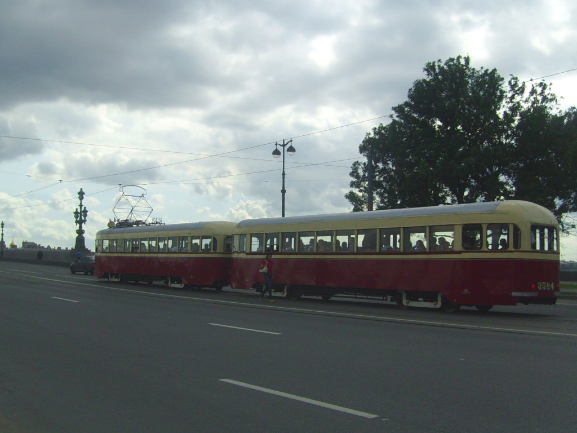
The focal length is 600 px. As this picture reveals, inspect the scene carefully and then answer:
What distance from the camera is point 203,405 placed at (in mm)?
6188

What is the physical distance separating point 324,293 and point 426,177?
18.0 m

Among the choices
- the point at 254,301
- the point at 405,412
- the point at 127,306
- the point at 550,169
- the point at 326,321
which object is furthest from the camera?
the point at 550,169

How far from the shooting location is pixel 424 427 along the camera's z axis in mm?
5371

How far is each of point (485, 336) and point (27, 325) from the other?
30.5 ft

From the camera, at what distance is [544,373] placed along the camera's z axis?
7750mm

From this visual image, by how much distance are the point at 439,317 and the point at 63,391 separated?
10.8 meters

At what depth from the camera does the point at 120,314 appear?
15.1 metres

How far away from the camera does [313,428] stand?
5340 mm

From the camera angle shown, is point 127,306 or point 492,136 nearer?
point 127,306

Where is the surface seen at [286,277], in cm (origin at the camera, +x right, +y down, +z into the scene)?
(-7, 222, 2192)

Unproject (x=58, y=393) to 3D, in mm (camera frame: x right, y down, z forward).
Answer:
(-2579, 1979, 6773)

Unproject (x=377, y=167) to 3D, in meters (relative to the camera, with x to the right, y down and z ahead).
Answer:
(6.24, -3.43, 42.50)

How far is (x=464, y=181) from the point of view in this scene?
37.2 metres

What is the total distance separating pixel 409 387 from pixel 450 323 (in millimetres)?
7244

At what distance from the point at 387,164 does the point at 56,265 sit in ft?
122

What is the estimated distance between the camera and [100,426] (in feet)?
18.1

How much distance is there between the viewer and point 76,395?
6.68m

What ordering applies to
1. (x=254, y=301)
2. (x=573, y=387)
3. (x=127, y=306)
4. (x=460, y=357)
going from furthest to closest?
1. (x=254, y=301)
2. (x=127, y=306)
3. (x=460, y=357)
4. (x=573, y=387)

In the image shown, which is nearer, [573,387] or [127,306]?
[573,387]

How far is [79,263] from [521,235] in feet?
128

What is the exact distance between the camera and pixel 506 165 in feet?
120
